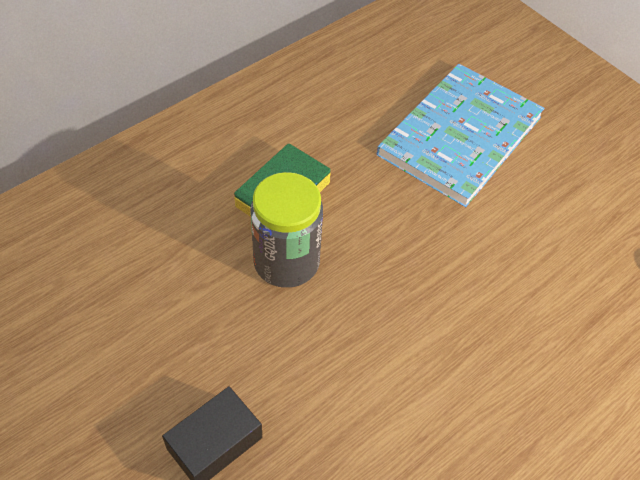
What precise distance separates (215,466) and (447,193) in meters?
0.437

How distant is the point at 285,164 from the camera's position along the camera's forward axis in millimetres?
953

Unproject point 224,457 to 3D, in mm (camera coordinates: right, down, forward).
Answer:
(-91, 206, 742)

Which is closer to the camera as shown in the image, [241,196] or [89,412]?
[89,412]

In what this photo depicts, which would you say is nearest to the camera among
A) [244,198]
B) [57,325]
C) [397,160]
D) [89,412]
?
[89,412]

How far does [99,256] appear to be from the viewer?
35.38 inches

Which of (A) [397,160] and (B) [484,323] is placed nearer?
(B) [484,323]

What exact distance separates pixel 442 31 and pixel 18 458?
0.799 metres

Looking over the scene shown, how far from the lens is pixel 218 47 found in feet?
3.664

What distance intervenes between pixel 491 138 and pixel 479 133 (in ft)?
0.055

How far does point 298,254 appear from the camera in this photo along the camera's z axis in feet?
2.711

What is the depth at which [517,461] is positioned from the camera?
779mm

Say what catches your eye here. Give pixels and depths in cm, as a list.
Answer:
- jar (286, 229): 79.0 cm
- book (460, 134): 100.5 cm

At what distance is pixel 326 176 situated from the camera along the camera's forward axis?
3.120 ft

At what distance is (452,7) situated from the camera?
3.858ft

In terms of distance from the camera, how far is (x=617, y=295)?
895mm

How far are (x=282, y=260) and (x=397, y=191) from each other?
210 millimetres

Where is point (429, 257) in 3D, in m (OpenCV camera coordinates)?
(0.128, 0.020, 0.915)
